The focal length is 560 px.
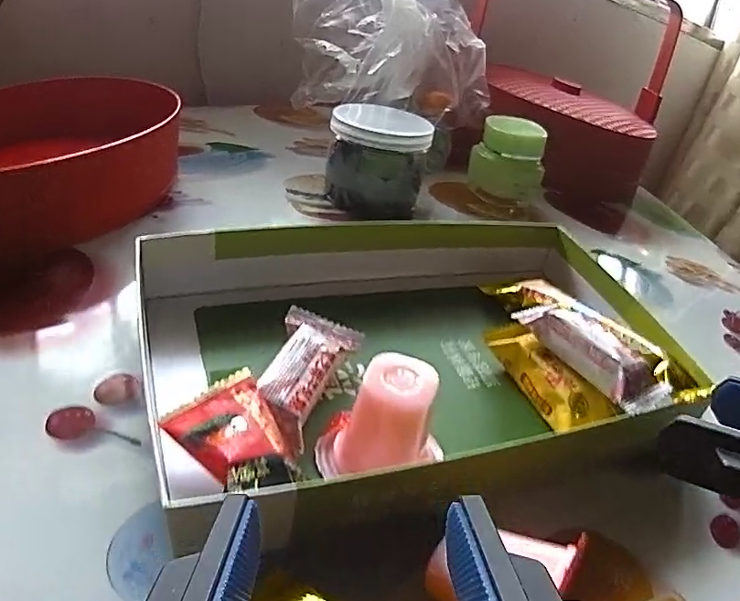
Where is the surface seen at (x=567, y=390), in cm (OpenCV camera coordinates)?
(8.6, 3.7, 23.2)

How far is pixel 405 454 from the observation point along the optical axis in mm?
186

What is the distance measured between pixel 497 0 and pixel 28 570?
70.6 cm

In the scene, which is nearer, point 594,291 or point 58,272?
point 58,272

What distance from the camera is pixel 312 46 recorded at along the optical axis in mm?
461

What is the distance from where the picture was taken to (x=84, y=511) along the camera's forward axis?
0.166 metres

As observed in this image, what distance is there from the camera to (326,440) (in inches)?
8.19

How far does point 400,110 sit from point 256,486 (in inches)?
12.42

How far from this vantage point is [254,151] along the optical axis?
0.452 m

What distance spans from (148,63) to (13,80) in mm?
156

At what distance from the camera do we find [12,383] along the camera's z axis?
0.204m

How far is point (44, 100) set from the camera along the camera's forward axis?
39.8 centimetres

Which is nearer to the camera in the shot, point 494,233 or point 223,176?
point 494,233

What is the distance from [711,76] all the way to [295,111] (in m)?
0.680

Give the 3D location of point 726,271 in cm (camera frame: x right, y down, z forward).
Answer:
(33.0, -3.7, 44.7)

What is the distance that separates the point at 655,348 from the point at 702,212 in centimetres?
67.4

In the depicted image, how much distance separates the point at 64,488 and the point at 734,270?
0.544m

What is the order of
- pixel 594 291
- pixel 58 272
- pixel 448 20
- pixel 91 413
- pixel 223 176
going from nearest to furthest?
pixel 91 413
pixel 58 272
pixel 594 291
pixel 223 176
pixel 448 20

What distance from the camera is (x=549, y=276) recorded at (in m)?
0.347

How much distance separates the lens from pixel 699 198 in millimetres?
765

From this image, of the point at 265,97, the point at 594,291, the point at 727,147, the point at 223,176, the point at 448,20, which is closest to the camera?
the point at 594,291

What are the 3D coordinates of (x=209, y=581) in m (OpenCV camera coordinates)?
(-0.027, 0.047, 0.083)

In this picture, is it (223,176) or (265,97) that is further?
(265,97)
